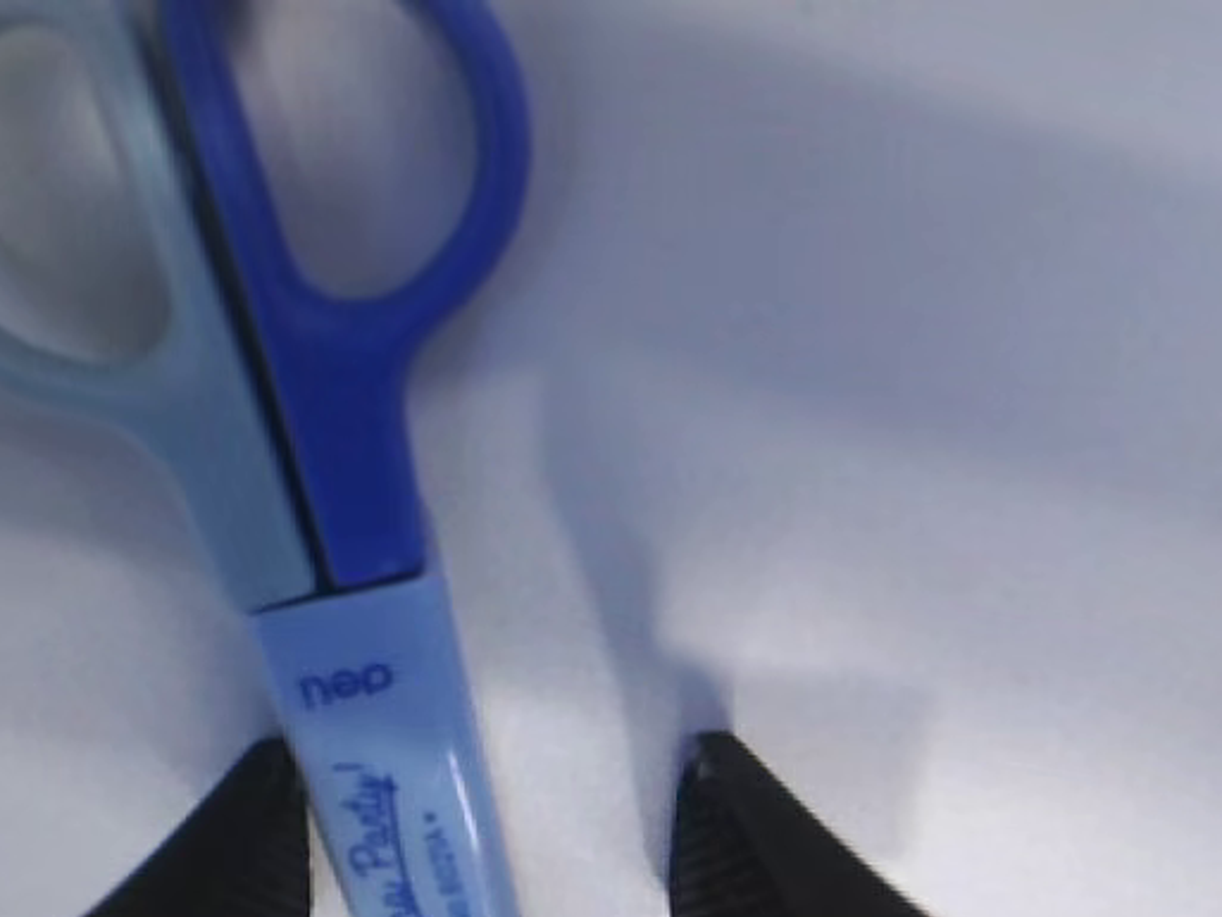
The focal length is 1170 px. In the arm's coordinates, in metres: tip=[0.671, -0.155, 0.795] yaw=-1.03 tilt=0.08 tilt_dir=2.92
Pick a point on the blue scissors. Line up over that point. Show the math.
Blue scissors: pixel (277, 429)
Spot straight below the gripper: (483, 772)
Gap right in the picture ≈ -0.016 m
Gap up in the picture ≈ 0.041 m
Picture right, in the arm's axes = (cos(yaw), sin(yaw)) = (cos(-1.03), sin(-1.03)) = (0.515, -0.857)
Picture up, in the arm's axes = (-sin(yaw), cos(yaw)) = (0.857, 0.515)
Move = gap right · picture right + gap up · picture up = -0.016 · (0.515, -0.857) + 0.041 · (0.857, 0.515) = (0.027, 0.035) m
Goal = tip + move = (0.671, -0.155) + (0.027, 0.035) = (0.698, -0.120) m
Length of the move = √(0.027² + 0.035²) = 0.044 m
Lined up before moving (within 0.02 m)? 0.044 ≥ 0.02, so no
